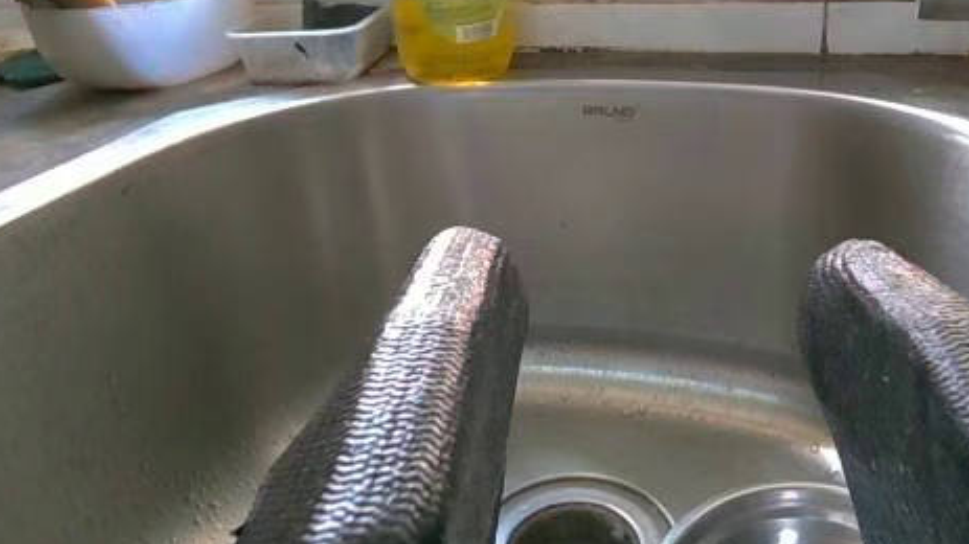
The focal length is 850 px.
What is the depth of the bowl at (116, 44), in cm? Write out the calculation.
Real size ≈ 11.4 cm
Edge pixels: (42, 54), (226, 31)
Apparent size = √((226 − 42)² + (54 − 31)²) = 185 px
Distance = focal length × real size ÷ apparent size = 850 × 11.4 ÷ 185 = 52.4 cm
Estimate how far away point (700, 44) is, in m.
0.515
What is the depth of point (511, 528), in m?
0.450
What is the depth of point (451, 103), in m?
0.496
